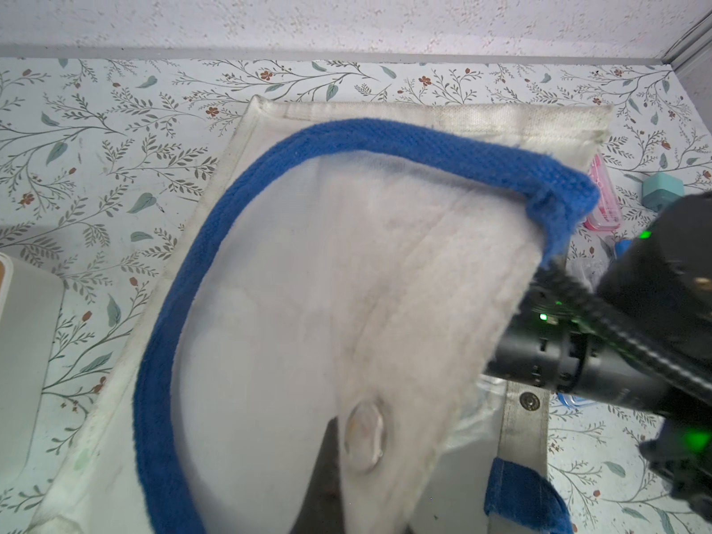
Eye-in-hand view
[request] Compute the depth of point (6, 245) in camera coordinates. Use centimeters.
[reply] about 30.6 centimeters
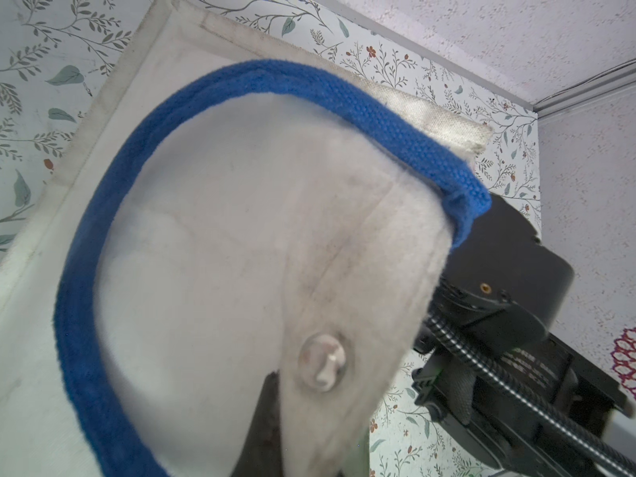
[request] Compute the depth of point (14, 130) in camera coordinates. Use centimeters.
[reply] about 22.0 centimeters
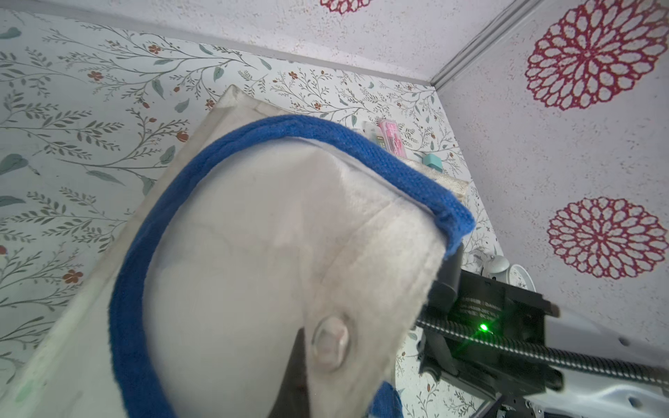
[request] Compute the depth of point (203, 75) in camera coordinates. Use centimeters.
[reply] about 37.9 centimeters
